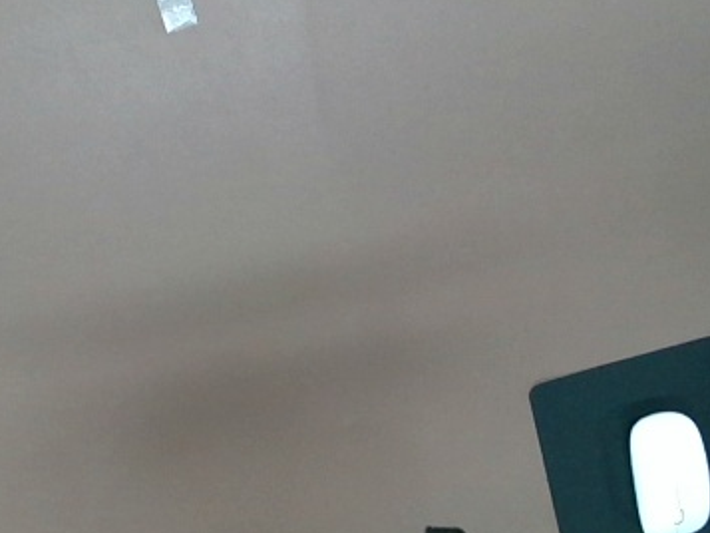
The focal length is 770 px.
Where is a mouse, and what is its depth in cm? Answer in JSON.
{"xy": [667, 446], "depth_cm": 62.7}
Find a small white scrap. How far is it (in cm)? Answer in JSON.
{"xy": [176, 2], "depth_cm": 57.3}
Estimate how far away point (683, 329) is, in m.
0.62
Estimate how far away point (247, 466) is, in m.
0.64
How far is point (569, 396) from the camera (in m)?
0.63
